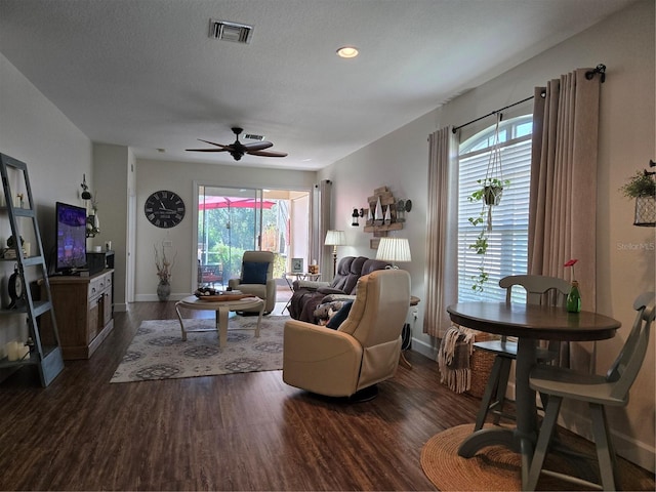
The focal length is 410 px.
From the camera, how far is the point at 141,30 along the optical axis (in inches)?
113

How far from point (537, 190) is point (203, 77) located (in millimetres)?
2975

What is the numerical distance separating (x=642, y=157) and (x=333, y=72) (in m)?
2.35

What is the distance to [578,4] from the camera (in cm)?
246

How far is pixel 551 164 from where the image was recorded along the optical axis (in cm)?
285

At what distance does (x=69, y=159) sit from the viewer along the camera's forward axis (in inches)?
204

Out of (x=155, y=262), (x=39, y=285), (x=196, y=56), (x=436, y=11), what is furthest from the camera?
(x=155, y=262)

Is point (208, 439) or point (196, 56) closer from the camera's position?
point (208, 439)

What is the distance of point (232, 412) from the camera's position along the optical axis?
114 inches

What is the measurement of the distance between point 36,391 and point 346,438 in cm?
250

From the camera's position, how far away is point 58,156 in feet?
15.7

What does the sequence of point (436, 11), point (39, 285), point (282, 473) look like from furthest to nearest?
point (39, 285)
point (436, 11)
point (282, 473)

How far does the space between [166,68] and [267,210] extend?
527cm

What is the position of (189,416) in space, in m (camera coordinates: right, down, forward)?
(-0.96, 1.18, 2.81)

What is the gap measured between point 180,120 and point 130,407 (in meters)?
3.49

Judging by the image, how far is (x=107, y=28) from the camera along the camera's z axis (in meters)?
2.86

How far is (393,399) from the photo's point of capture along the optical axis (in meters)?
3.20

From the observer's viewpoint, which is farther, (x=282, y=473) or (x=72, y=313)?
(x=72, y=313)

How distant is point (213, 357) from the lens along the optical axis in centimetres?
418

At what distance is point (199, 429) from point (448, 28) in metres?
3.11

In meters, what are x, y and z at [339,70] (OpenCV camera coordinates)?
(0.10, -1.51, 3.50)

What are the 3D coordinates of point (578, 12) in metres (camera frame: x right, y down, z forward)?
(1.57, -1.46, 2.55)
